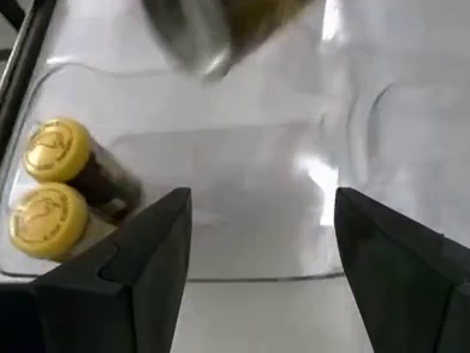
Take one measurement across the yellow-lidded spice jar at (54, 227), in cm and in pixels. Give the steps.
Physical size ≈ 4.6 cm
Endpoints: (30, 254), (82, 198)
Apparent size = √((82 - 30)² + (254 - 198)²) = 76 px
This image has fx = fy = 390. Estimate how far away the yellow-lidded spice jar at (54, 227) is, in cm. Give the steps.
Distance from the camera = focal length · physical size / apparent size = 390 · 4.6 / 76 = 23.6 cm
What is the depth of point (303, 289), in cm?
30.5
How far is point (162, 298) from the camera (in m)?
0.075
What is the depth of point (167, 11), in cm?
15.3
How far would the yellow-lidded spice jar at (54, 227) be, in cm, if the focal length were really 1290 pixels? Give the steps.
Distance from the camera = focal length · physical size / apparent size = 1290 · 4.6 / 76 = 78.1 cm
